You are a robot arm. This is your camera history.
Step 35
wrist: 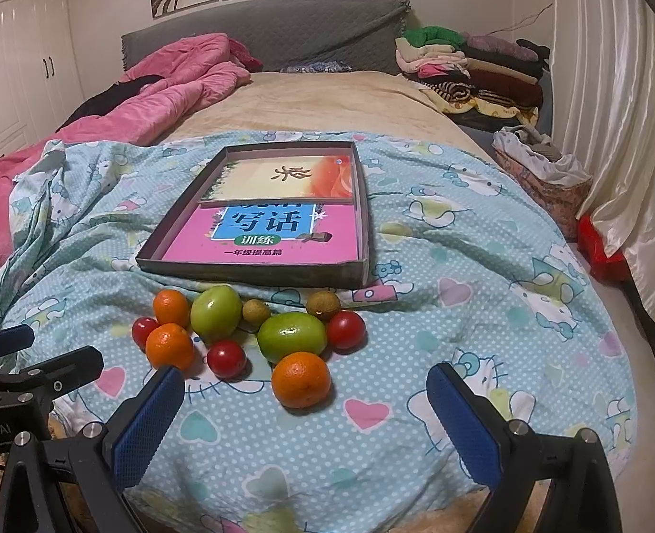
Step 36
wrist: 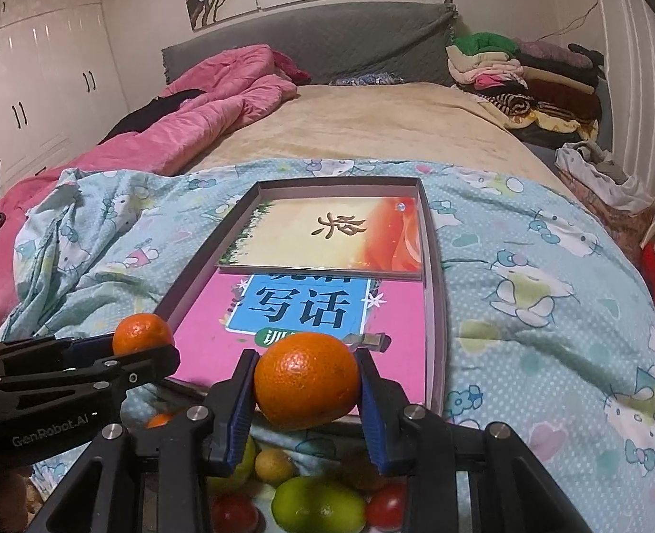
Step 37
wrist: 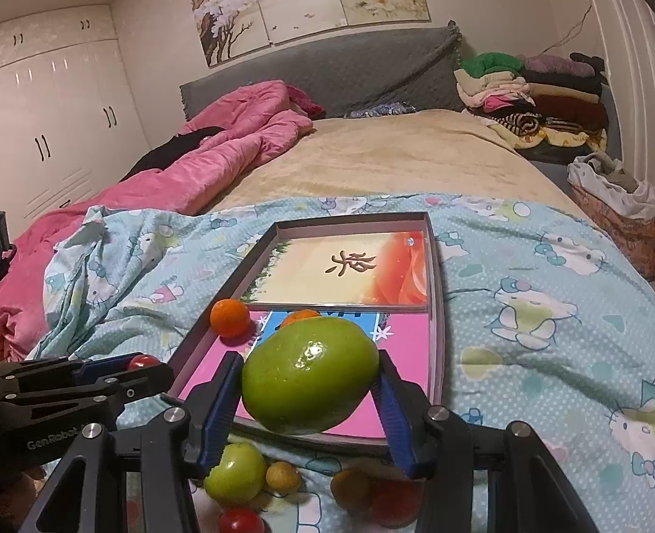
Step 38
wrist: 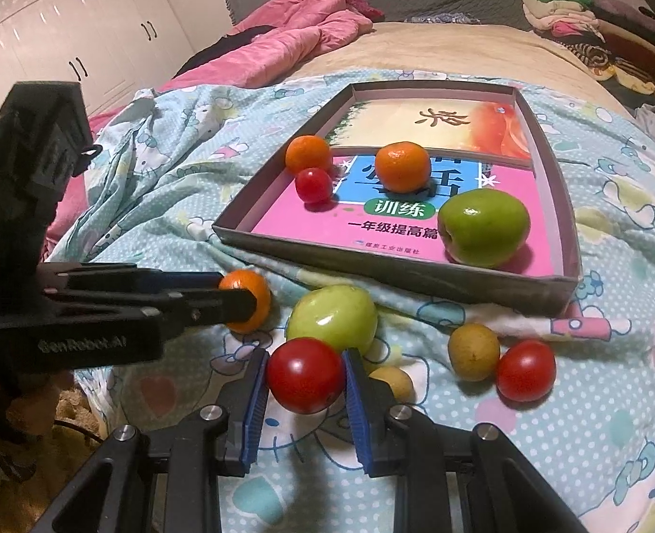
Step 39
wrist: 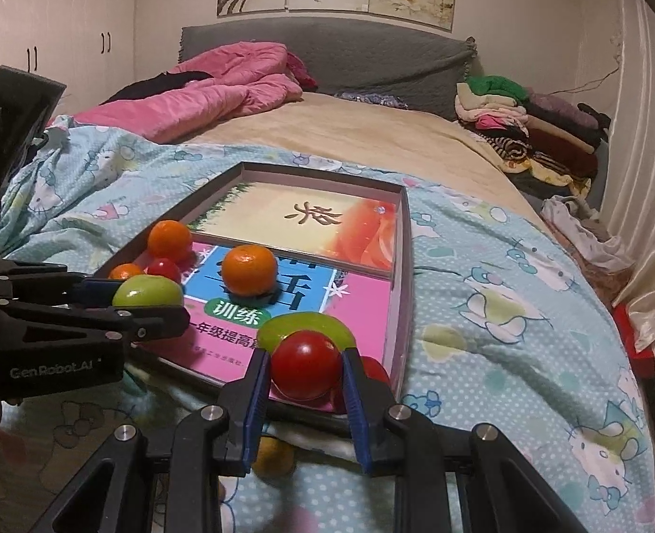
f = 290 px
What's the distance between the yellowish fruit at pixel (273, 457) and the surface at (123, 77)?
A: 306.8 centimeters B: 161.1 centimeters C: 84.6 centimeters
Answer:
A
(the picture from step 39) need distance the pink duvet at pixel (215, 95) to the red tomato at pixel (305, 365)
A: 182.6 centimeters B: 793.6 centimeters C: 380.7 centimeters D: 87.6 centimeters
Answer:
D
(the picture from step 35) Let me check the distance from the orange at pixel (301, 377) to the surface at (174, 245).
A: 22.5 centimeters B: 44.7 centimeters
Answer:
A
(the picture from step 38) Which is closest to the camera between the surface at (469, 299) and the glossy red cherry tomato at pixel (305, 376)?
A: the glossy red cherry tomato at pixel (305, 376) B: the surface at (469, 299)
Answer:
A
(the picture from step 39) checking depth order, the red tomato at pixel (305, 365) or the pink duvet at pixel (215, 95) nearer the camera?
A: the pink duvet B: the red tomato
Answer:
B
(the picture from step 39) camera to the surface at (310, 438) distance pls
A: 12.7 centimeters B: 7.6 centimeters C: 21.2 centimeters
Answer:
A
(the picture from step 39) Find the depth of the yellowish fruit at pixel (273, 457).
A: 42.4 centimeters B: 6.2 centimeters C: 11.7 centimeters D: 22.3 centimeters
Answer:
C
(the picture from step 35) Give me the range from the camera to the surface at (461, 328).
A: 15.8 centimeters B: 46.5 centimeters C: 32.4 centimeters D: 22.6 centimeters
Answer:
D
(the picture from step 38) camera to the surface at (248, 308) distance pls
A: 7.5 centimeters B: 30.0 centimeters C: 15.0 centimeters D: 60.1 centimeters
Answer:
C
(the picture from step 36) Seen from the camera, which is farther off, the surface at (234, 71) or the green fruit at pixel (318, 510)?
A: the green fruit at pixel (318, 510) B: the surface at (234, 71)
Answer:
B
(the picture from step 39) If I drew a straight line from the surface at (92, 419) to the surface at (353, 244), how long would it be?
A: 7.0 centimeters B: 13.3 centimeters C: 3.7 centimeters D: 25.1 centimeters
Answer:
D
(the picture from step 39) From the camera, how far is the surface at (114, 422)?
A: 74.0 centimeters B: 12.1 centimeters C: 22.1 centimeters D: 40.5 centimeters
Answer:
B
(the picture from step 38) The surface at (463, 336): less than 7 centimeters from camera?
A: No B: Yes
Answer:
A
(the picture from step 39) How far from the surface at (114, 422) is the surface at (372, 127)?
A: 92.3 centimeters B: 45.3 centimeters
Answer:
A
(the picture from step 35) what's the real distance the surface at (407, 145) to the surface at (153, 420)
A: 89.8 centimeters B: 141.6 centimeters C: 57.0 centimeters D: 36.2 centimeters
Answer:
C
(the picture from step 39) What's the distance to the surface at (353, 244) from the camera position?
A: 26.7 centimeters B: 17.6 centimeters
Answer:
A
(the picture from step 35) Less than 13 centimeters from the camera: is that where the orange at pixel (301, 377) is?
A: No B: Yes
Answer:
A
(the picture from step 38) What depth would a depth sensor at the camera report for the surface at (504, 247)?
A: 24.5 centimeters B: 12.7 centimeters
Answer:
B
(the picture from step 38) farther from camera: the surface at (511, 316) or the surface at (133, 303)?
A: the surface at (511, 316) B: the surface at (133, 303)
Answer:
A
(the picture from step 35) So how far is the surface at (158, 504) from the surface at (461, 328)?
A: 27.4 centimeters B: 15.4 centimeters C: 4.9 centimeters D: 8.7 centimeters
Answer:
A
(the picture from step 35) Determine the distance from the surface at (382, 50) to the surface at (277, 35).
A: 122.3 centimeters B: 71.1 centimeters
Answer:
B
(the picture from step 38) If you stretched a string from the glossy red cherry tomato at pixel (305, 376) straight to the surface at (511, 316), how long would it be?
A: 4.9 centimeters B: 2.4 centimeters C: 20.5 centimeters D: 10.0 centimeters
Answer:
D
